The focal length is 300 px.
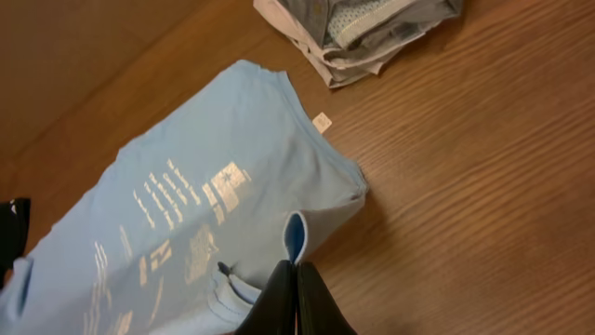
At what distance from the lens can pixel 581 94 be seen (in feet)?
1.19

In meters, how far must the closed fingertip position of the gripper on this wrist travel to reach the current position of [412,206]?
0.34

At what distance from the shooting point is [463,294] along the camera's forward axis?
0.36 m

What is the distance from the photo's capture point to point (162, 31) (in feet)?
2.03

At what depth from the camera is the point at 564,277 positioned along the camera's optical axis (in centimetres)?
32.9

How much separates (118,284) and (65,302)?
0.12 meters

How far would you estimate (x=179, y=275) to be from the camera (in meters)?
0.47

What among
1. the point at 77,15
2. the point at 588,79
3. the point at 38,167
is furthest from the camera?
the point at 38,167

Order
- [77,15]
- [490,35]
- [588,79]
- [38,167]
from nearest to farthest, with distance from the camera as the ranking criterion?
1. [588,79]
2. [490,35]
3. [77,15]
4. [38,167]

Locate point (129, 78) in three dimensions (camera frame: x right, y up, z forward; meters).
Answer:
(-0.349, 0.185, 0.634)

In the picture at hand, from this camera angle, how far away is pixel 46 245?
1.907 ft

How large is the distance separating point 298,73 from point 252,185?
20.0cm

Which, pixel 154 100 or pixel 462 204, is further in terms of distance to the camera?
pixel 154 100

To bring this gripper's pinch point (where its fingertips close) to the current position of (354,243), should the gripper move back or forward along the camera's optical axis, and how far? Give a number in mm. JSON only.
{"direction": "forward", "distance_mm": 315}

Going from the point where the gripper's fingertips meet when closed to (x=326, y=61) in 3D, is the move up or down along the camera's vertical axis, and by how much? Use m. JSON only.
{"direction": "up", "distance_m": 0.180}

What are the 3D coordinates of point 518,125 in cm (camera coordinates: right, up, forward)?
(28.2, 5.2, 37.7)

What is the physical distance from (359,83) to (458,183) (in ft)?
0.66

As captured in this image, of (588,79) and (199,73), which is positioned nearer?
(588,79)

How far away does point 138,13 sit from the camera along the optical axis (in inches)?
22.16

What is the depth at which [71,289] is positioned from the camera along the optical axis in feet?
1.72

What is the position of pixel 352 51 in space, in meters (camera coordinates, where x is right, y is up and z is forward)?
(0.080, 0.158, 0.416)

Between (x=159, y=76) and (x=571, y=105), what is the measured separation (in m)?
0.66

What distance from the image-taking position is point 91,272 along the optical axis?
20.40 inches

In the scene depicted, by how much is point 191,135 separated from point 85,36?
0.920 feet

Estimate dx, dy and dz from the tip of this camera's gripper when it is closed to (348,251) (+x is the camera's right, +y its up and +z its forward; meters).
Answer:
(0.073, -0.081, 0.315)

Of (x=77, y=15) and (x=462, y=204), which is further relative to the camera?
(x=77, y=15)

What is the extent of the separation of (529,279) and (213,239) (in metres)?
0.41
